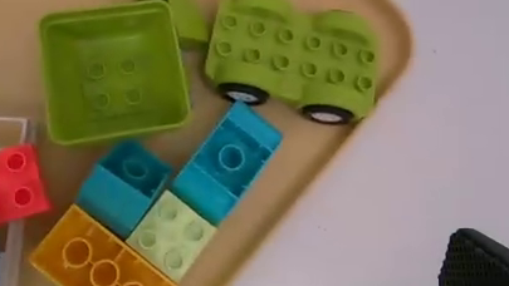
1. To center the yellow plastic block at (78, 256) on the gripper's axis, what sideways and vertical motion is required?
Left: 2.4 in / down: 3.9 in
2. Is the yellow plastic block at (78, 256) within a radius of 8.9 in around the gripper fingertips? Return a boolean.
True
